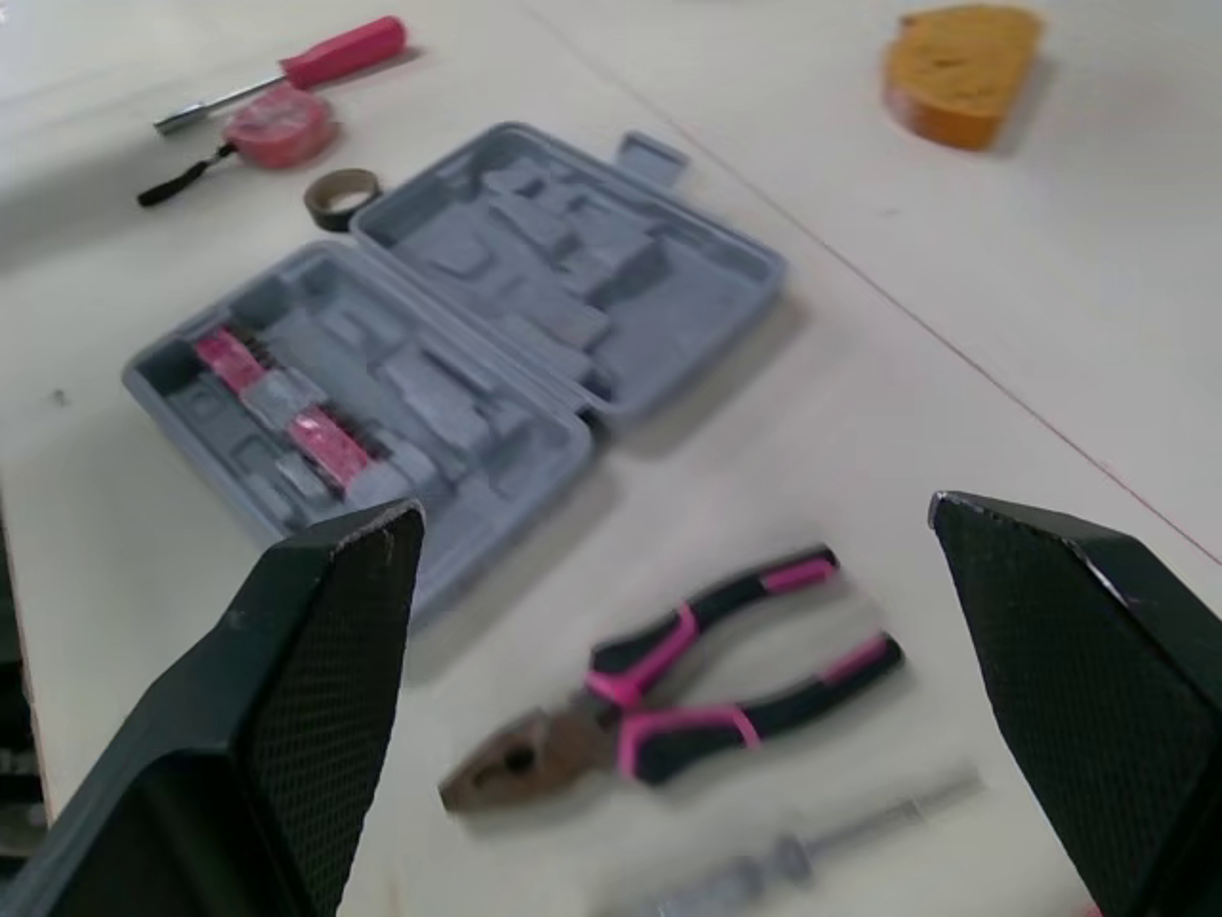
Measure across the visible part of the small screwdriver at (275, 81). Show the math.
Actual span ≈ 17.2 cm
Endpoints: (156, 130), (404, 30)
Apparent span = √((404 − 156)² + (130 − 30)²) = 267 px
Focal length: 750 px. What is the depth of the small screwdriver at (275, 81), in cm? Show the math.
Depth = focal length × actual span ÷ apparent span = 750 × 17.2 ÷ 267 = 48.3 cm
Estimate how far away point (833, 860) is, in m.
0.218
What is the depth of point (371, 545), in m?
0.082
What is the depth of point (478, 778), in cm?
22.9
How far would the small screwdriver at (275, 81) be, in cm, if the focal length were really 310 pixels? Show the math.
Depth = focal length × actual span ÷ apparent span = 310 × 17.2 ÷ 267 = 20.0 cm
